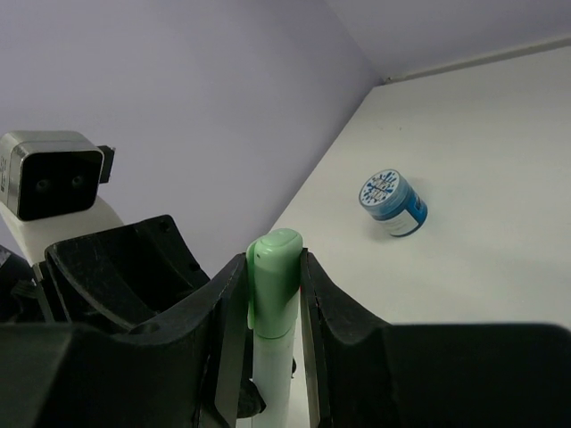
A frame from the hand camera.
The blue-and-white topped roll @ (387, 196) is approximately 5.9 cm in width.
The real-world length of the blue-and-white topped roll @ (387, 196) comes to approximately 9.1 cm.
